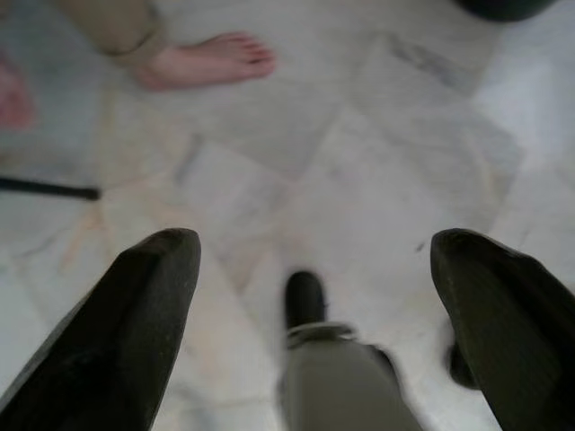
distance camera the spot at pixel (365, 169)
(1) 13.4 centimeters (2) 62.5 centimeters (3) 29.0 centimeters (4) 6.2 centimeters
2
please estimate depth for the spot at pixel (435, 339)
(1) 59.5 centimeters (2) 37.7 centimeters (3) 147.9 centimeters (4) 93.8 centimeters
1
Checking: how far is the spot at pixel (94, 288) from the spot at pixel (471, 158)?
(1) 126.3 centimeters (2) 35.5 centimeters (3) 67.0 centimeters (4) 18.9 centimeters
3
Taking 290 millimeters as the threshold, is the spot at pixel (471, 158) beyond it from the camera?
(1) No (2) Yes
2
